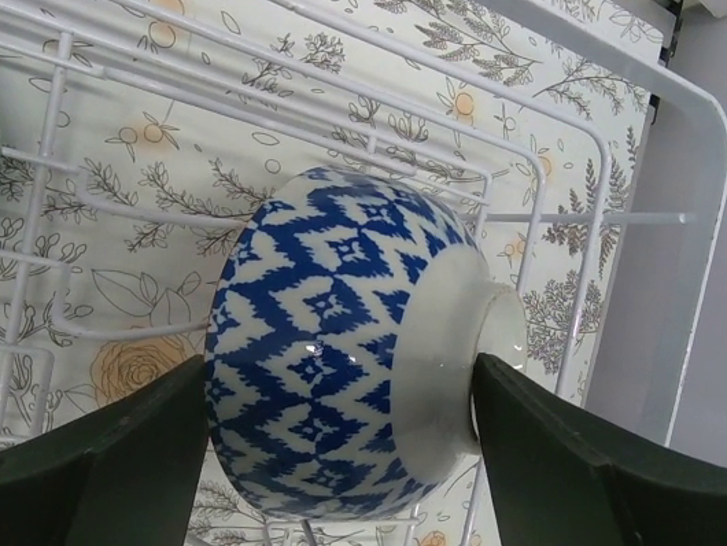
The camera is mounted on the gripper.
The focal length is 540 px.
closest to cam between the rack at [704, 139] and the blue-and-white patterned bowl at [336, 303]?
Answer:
blue-and-white patterned bowl
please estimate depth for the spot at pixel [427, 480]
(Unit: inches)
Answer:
5.6
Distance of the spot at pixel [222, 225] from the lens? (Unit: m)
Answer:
0.215
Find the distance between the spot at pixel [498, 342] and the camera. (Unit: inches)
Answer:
5.8
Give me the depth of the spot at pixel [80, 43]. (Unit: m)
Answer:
0.189
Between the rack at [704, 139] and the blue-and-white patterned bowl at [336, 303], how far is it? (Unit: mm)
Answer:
131
